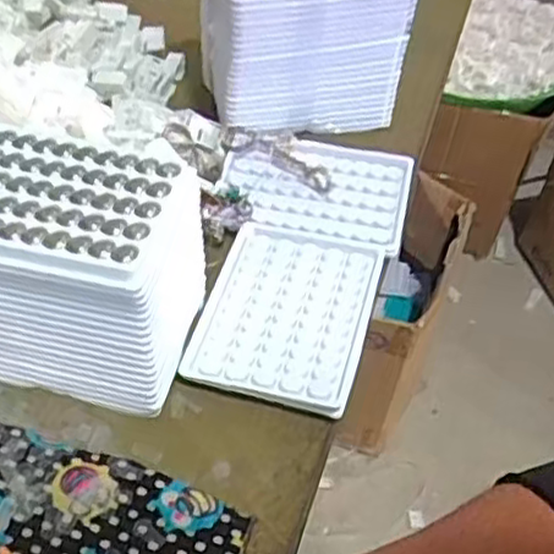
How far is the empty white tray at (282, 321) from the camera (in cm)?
46.6
